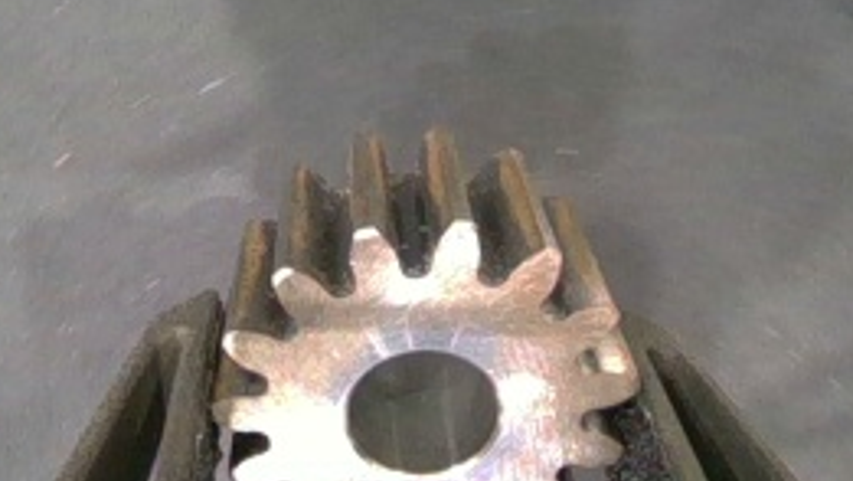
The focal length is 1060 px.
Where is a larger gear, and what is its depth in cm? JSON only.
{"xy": [429, 348], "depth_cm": 10.0}
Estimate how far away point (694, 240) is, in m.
0.16
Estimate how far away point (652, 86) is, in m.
0.15
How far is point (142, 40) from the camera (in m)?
0.15
